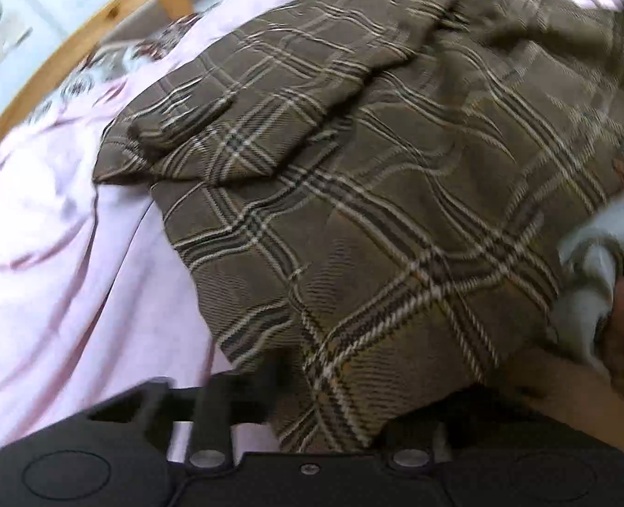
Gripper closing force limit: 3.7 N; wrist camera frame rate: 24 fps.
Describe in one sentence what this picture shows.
A brown plaid cloth or garment lies on pale pink bedding, with a black gripper in the foreground and part of a wooden frame in the upper left corner.
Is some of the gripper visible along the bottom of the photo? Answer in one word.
Yes
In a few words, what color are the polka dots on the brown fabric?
No polka dots; it's plaid.
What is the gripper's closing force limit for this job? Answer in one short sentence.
The closing force limit is 3.7 N.
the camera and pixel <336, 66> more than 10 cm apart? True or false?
true
